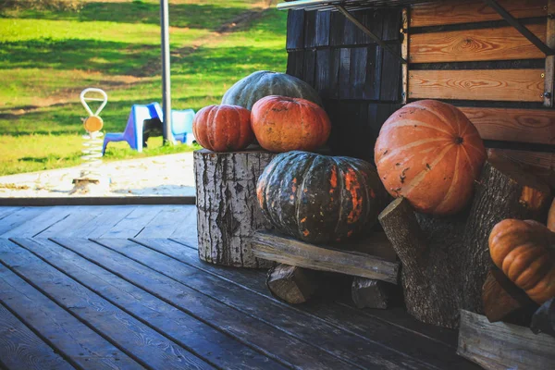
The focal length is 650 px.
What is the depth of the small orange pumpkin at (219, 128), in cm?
371.7
